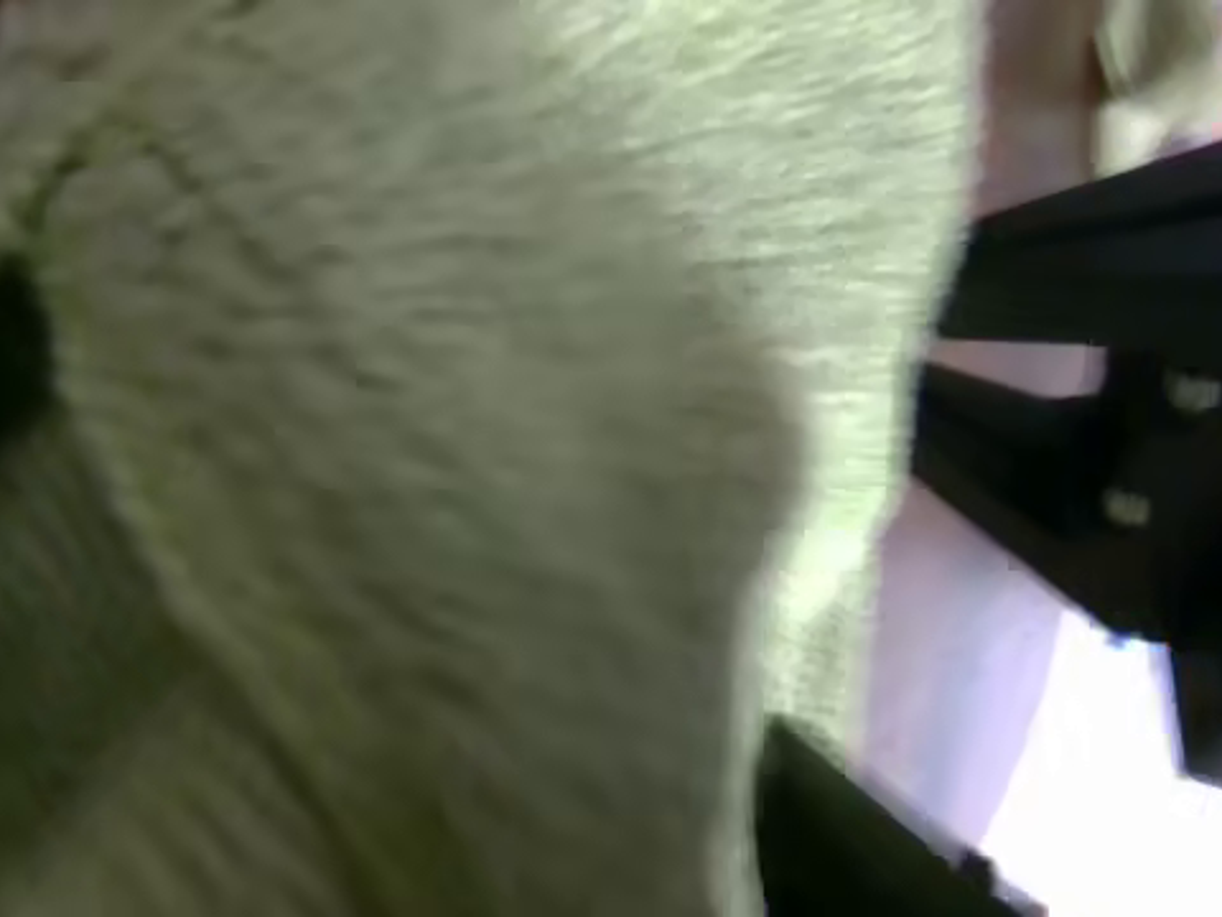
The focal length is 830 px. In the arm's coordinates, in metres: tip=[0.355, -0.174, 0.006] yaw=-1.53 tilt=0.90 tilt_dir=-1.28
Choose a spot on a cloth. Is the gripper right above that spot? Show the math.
Cloth: pixel (306, 457)
Going straight down, the gripper lands at: (428, 708)
Gap right in the picture ~ -0.029 m
Gap up in the picture ~ 0.041 m
Picture right, in the arm's axes = (cos(yaw), sin(yaw)) = (cos(-1.53), sin(-1.53)) = (0.041, -0.999)
Picture up, in the arm's axes = (-sin(yaw), cos(yaw)) = (0.999, 0.041)
Move = gap right * picture right + gap up * picture up = -0.029 * (0.041, -0.999) + 0.041 * (0.999, 0.041) = (0.040, 0.031) m
Target = tip + move = (0.355, -0.174) + (0.040, 0.031) = (0.395, -0.143) m
Length of the move = sqrt(0.040**2 + 0.031**2) = 0.051 m
Lined up (within 0.02 m)? 0.051 >= 0.02, so no
